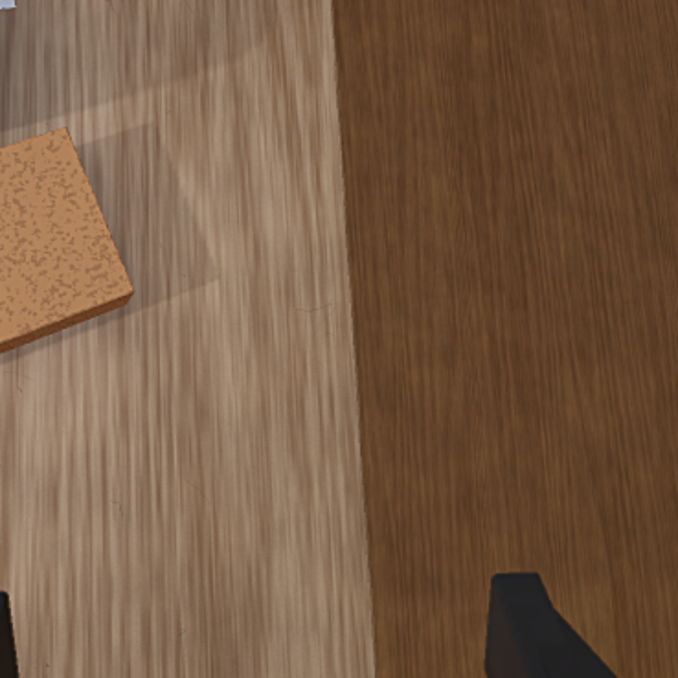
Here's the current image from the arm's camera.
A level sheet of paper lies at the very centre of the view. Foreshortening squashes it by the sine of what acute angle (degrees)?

70

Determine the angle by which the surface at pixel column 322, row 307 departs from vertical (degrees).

90

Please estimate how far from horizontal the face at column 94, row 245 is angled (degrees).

0

